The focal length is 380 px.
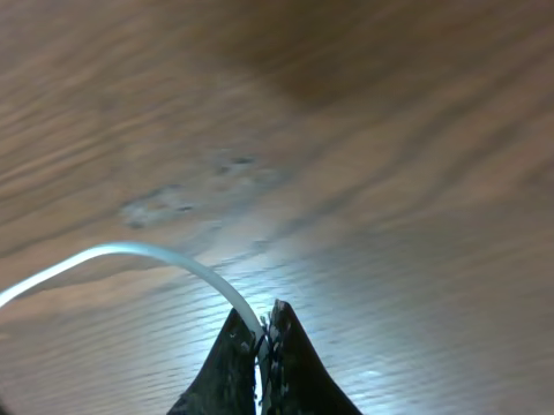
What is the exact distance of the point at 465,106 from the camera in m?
0.17

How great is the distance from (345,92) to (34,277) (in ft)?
0.63

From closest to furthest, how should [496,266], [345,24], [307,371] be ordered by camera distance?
1. [307,371]
2. [345,24]
3. [496,266]

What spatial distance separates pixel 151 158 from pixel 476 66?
0.505 feet

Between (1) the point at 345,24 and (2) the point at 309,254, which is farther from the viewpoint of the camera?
(2) the point at 309,254

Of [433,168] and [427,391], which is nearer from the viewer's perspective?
[433,168]

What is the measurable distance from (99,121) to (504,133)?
0.622 ft

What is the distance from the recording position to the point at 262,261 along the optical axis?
19.2 centimetres

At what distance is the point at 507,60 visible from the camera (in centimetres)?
16.5

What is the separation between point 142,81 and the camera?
0.17m

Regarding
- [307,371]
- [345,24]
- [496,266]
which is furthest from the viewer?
[496,266]

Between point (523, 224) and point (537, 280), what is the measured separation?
0.03 metres

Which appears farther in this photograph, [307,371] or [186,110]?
[186,110]

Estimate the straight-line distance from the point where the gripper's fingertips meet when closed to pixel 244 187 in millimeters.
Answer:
100

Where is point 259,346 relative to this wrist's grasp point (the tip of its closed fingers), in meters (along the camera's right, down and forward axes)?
(0.002, -0.006, -0.017)

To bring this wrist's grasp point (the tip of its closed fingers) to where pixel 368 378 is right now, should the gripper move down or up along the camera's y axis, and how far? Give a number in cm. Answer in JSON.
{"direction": "down", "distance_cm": 5.8}

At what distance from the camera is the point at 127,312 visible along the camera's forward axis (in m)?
0.20

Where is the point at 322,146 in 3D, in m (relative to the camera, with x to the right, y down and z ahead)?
(0.021, -0.028, 0.177)

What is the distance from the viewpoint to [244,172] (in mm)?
182

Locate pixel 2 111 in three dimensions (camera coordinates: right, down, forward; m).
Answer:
(-0.140, -0.049, 0.181)

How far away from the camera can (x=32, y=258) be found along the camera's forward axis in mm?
199

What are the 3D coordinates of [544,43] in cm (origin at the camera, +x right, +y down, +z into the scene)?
(11.2, -6.9, 16.3)

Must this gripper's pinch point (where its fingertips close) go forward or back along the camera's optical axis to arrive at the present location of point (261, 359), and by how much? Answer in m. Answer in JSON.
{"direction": "back", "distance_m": 0.017}

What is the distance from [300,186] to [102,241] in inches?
4.30

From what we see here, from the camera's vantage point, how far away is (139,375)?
0.21m

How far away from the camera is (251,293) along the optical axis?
0.644 feet

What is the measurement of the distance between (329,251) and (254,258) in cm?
3.8
